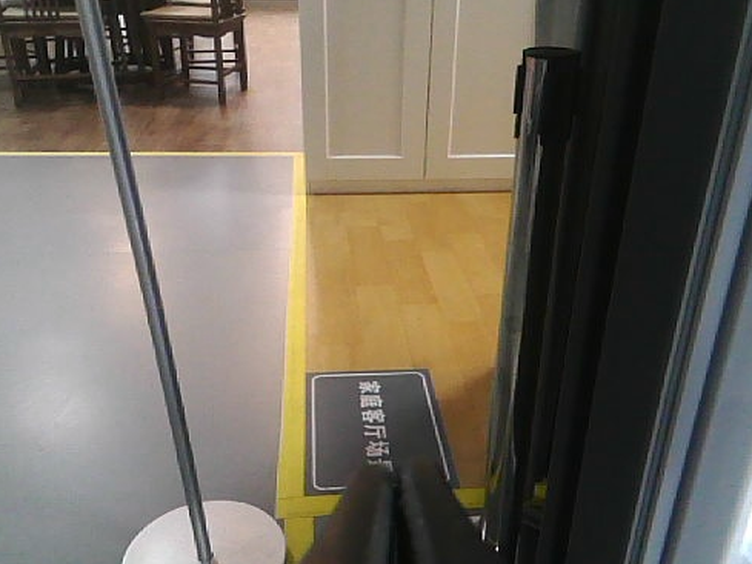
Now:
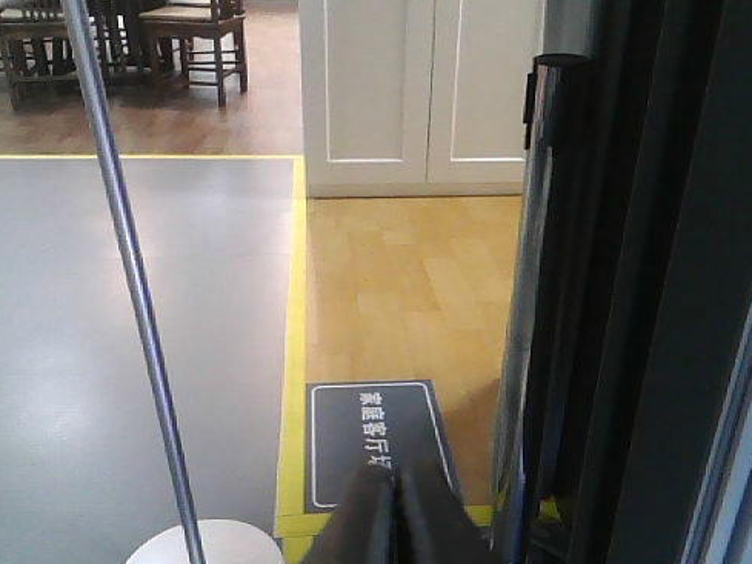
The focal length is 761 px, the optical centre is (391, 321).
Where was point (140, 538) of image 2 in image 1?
[146, 519]
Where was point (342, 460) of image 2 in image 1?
[341, 445]
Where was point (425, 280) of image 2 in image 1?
[422, 273]
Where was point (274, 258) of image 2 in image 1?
[274, 253]
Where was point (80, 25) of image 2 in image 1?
[93, 24]
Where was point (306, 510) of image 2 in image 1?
[307, 493]
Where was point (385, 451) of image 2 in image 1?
[383, 436]
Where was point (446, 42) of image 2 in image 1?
[444, 40]
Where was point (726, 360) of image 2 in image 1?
[675, 305]
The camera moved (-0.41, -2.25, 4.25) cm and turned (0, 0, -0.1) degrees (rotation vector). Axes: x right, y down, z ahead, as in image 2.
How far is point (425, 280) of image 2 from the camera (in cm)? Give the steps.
Match in image 1: (422, 273)
Lens distortion: small
With the camera's turn undone = (422, 273) rotated by (0, 0, 0.1) degrees = (422, 273)
Shift in y = 273 - 280 = -7 px, too small to triangulate
Estimated depth: about 239.4 cm
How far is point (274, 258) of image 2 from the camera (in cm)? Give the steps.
Match in image 1: (274, 253)
Lens distortion: small
With the camera's turn undone = (274, 253) rotated by (0, 0, 0.1) degrees = (274, 253)
Shift in y = 253 - 258 = -5 px, too small to triangulate
Estimated depth: about 251.8 cm
